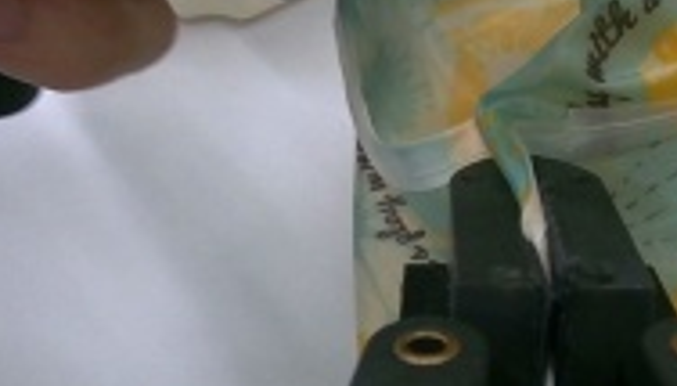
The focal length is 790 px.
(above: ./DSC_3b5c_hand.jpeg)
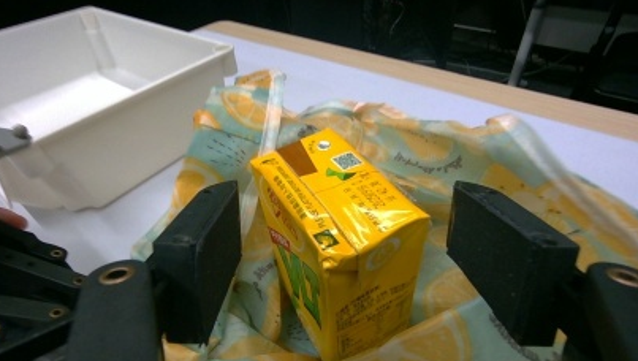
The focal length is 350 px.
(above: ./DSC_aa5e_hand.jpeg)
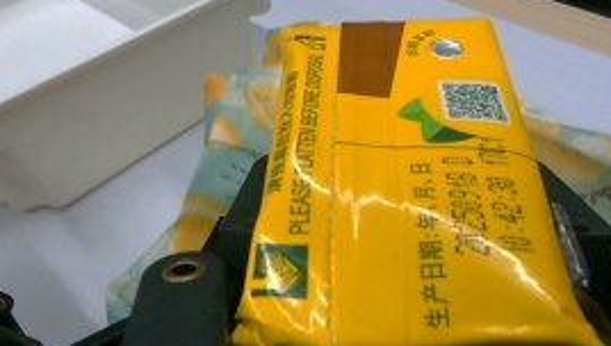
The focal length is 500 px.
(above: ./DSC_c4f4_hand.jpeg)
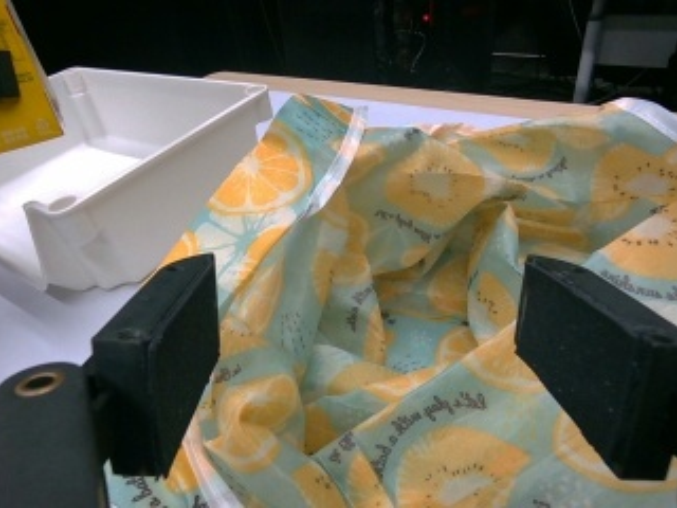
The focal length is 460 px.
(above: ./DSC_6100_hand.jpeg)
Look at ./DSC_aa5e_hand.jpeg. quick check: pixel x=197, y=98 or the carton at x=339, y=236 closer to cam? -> The carton at x=339, y=236, by the look of it.
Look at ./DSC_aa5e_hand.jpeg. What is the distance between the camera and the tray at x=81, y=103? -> Roughly 42.2 centimeters from the viewpoint.
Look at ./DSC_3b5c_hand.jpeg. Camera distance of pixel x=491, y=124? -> It's roughly 11.7 centimeters from the lens.
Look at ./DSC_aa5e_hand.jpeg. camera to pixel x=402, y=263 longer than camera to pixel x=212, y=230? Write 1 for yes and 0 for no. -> 1
